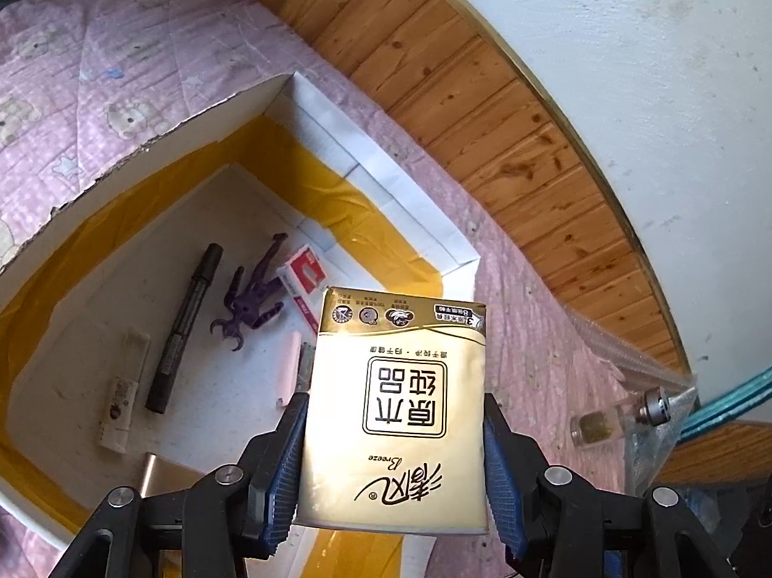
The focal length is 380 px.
far object the gold tissue pack located at (393, 447) vs the black pen located at (157, 399)	The black pen.
gripper opening for the gold tissue pack located at (393, 447)	5 centimeters.
the gold tissue pack located at (393, 447) to the black pen located at (157, 399) straight line	18 centimeters.
